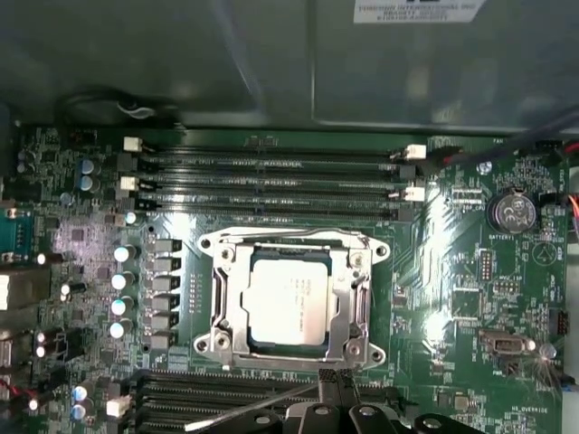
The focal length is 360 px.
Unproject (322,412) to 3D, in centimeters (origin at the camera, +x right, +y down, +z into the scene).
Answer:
(0.9, 5.4, 10.0)

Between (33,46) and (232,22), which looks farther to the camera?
(33,46)

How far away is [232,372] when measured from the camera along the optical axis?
0.634ft

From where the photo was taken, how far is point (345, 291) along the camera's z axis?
185 mm

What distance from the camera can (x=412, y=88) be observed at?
5.38 inches

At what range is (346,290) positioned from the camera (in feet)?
0.606

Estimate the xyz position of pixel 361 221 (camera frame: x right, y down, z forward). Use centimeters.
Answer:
(3.8, 0.1, 19.1)

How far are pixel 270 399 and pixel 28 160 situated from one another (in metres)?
0.189

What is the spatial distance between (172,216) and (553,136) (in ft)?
0.656

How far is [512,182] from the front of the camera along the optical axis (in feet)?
0.613

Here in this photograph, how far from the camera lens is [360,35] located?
101mm

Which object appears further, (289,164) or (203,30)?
(289,164)

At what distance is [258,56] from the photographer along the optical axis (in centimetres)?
12.0

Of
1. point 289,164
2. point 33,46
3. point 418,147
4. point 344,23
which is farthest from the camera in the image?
point 289,164

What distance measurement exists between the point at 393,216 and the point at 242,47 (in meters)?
0.110

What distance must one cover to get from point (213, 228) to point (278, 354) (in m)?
0.076

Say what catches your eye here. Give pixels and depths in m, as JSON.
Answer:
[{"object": "cpu cover", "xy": [292, 257], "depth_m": 0.188}, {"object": "green circuit board", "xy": [452, 298], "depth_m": 0.188}]

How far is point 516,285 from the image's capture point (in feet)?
0.609
